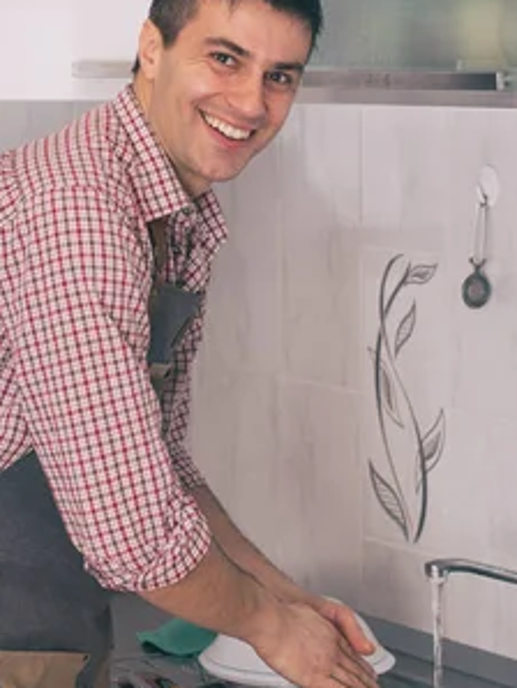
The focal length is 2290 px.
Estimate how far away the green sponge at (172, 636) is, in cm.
299.8
